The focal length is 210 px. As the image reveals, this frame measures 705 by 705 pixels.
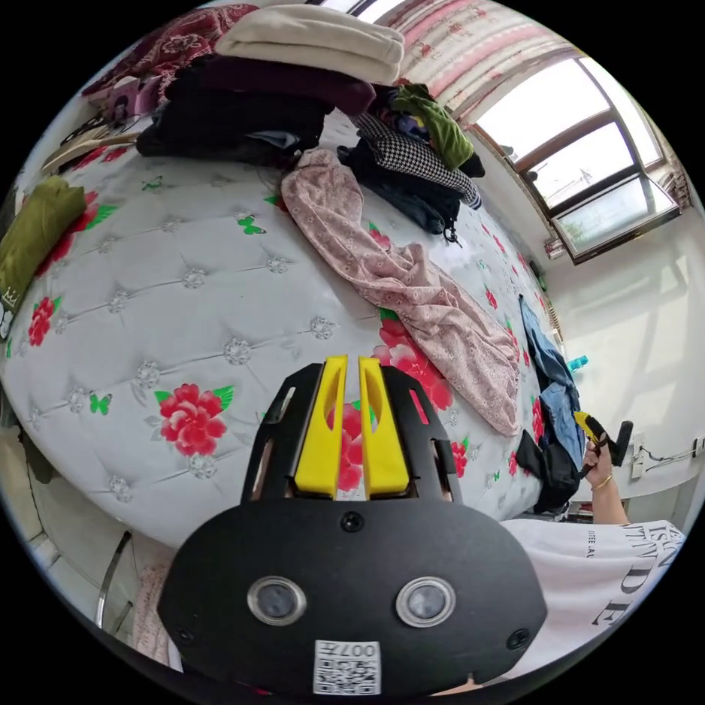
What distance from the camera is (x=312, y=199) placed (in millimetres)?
345

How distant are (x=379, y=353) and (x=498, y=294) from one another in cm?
69.4

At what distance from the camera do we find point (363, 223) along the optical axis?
41.9cm

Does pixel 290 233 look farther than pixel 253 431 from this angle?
Yes

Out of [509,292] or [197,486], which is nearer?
[197,486]

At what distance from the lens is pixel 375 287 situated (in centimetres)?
33.7

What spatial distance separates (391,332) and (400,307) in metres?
0.046

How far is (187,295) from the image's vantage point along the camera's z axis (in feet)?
0.729

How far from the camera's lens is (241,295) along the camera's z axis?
0.258 meters

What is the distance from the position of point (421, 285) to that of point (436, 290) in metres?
0.031

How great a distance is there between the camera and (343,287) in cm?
34.2

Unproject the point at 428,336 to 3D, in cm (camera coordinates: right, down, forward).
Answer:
(14.7, -3.2, 39.3)

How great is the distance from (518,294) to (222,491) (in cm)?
132.5

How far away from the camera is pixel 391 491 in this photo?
0.060m

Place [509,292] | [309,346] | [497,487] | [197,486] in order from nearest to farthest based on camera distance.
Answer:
[197,486] → [309,346] → [497,487] → [509,292]

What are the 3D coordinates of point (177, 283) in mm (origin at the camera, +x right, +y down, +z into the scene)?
(-235, -93, 217)

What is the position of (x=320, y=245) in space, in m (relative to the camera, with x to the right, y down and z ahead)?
(-0.054, -0.181, 0.331)

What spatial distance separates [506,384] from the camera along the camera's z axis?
1.570 ft

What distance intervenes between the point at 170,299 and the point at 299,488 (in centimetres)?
28.8

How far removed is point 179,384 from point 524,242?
2369 mm

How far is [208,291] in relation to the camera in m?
0.237

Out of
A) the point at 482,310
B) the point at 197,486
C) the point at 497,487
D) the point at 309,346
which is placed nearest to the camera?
the point at 197,486
